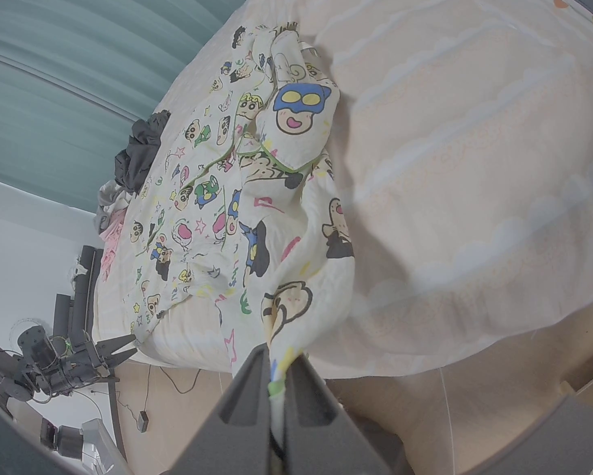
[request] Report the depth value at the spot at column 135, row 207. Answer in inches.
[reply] 23.1 in
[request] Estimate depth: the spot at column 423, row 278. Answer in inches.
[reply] 4.6 in
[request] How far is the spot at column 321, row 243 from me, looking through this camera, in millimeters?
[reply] 111 mm
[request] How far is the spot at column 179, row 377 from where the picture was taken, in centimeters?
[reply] 92.8 cm
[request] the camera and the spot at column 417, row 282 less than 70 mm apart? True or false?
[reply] false
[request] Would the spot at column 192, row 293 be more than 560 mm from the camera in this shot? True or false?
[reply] false
